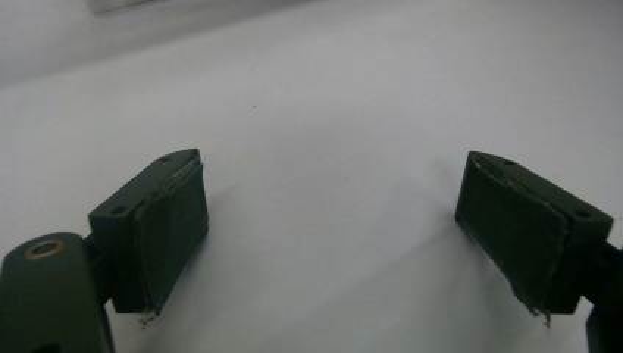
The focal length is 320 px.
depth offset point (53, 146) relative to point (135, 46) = -3.4 centimeters.
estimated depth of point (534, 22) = 17.2 centimeters.
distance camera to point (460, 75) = 14.5 centimeters.
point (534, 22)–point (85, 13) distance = 23.9 centimeters.
